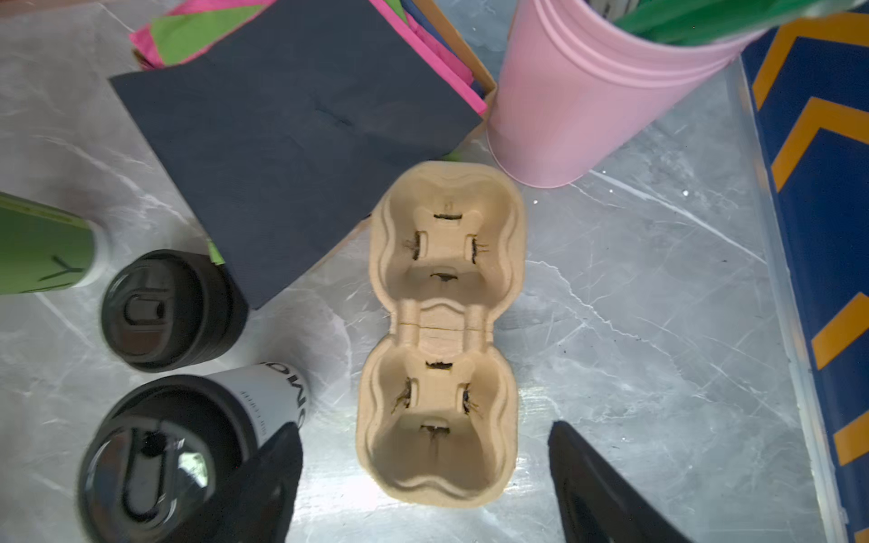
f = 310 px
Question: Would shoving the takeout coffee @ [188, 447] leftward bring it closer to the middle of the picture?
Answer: No.

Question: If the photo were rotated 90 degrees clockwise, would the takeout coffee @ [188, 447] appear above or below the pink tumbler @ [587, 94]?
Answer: Above.

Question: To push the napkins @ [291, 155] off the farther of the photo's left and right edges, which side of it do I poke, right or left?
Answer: Left.

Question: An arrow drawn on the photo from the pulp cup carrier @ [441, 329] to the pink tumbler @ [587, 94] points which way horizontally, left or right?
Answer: Right.

